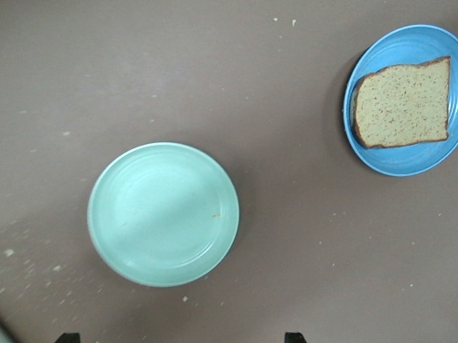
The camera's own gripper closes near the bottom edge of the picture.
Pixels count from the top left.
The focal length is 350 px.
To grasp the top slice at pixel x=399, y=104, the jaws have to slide right.
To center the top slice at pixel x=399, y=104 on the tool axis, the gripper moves 26.9 centimetres right and 17.7 centimetres up.
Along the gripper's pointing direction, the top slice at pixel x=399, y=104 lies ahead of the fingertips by 30.9 centimetres.
